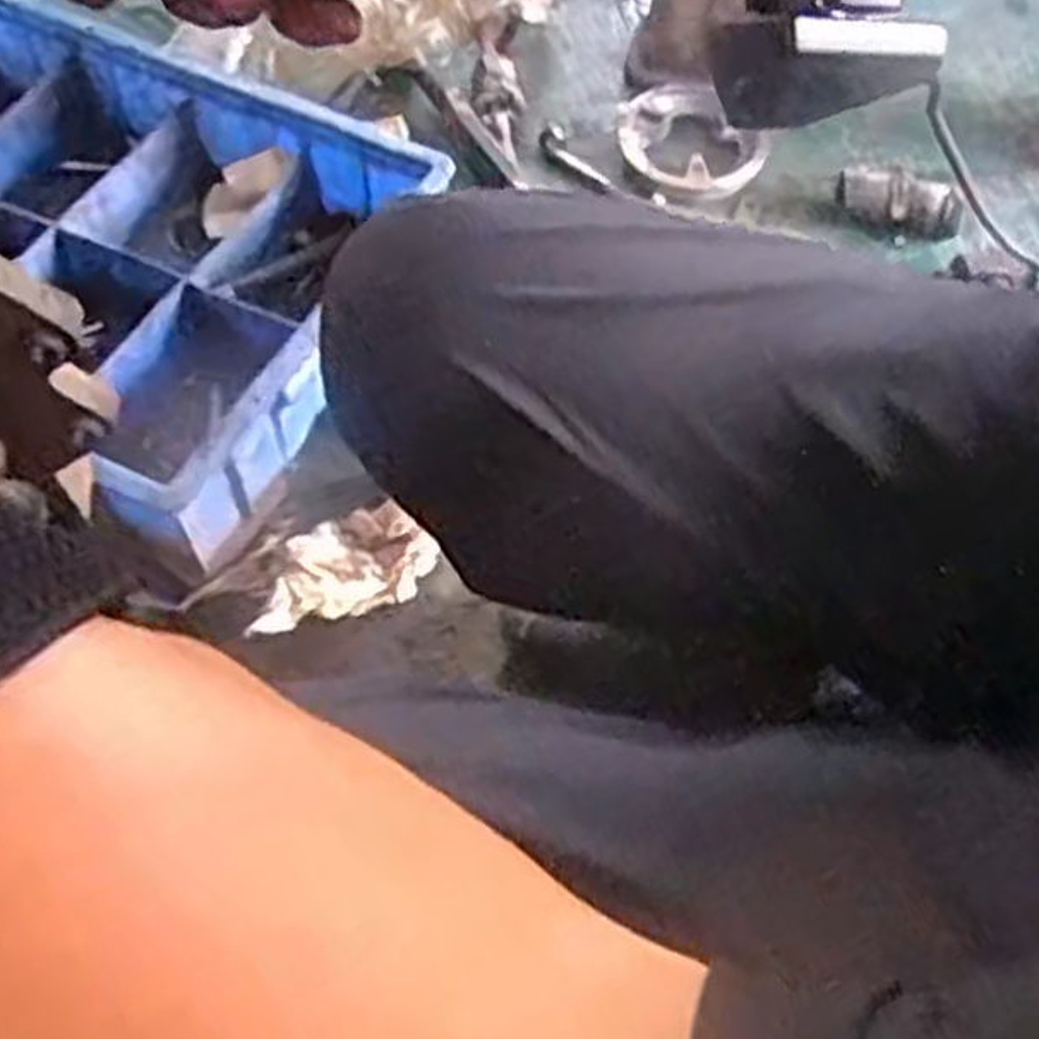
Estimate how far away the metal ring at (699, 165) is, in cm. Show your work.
Endpoints: (616, 143), (771, 143)
Real size ≈ 12.3 cm
Size in pixels = 771 - 616 = 155 px
Focal length ≈ 1230 px
Distance from the camera = focal length · real size / size in pixels = 1230 · 12.3 / 155 = 97.6 cm
